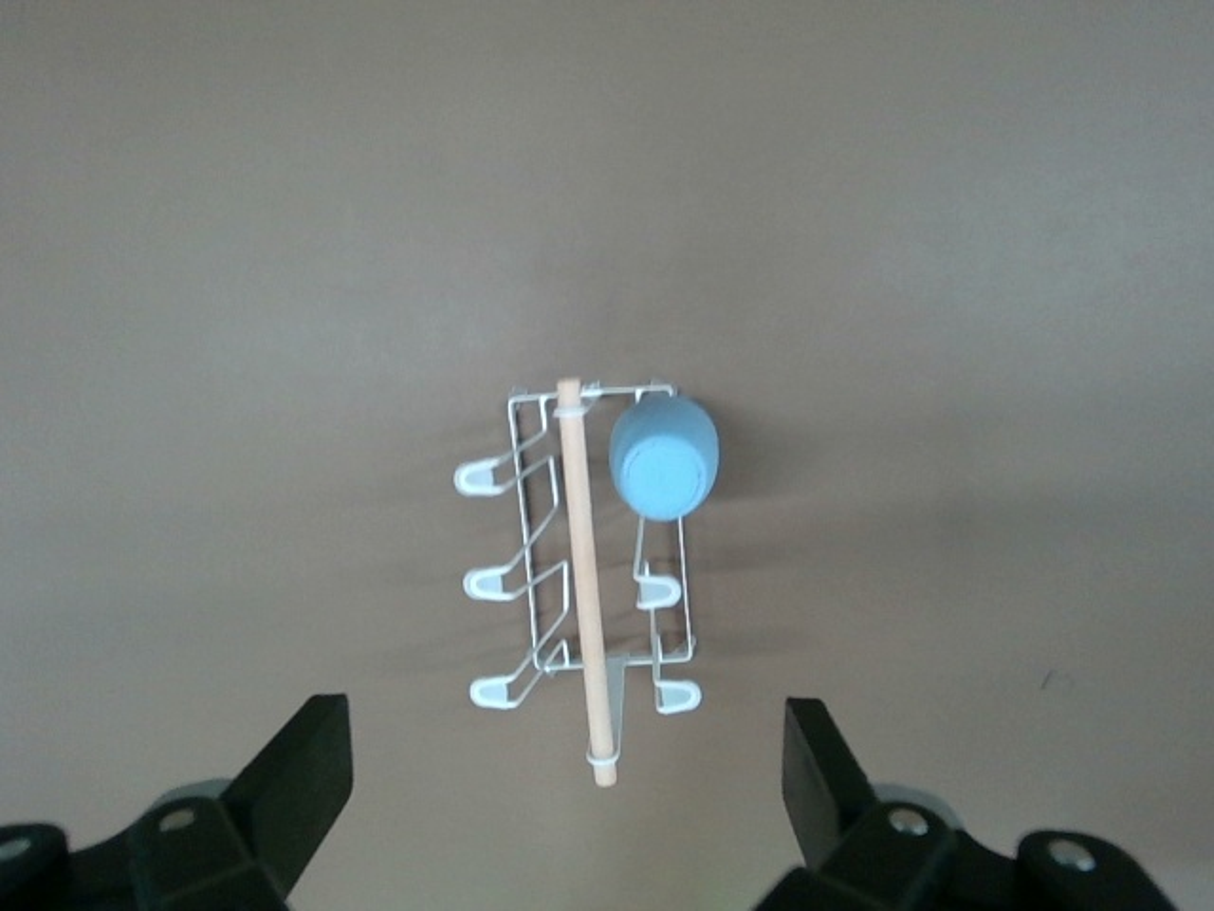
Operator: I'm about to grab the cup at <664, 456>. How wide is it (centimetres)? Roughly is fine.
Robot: 7 centimetres
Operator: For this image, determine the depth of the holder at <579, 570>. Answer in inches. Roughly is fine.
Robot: 17 inches
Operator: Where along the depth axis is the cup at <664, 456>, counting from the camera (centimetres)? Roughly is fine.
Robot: 44 centimetres
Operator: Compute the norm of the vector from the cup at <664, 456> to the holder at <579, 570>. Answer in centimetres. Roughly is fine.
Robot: 8 centimetres
